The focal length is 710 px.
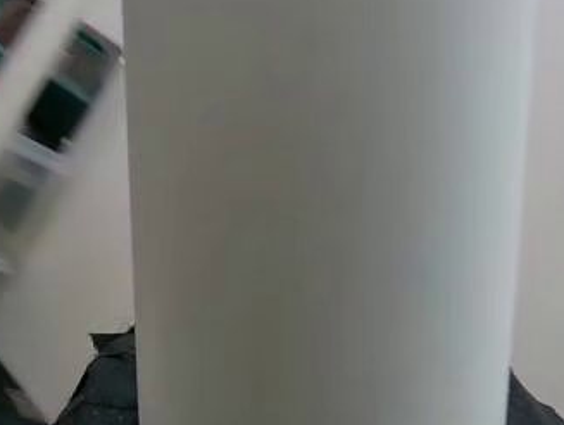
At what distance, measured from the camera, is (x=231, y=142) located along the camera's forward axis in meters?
0.059

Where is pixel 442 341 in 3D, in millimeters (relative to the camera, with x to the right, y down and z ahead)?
(12, 10, 55)

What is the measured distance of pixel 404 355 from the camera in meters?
0.054

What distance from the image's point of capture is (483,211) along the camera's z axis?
0.192 feet

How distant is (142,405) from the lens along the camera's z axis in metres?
0.059

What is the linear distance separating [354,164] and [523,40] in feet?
0.062

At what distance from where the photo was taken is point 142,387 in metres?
0.059

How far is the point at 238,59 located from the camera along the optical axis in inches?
2.31

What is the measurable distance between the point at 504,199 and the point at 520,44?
0.043 ft

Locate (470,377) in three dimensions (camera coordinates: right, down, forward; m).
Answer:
(0.015, 0.013, 0.056)

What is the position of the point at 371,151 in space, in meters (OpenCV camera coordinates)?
(0.007, -0.005, 0.057)

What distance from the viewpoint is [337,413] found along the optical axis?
0.174 ft

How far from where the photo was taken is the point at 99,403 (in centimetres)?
6.9

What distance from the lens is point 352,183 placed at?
5.7cm

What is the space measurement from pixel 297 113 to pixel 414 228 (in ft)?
0.043
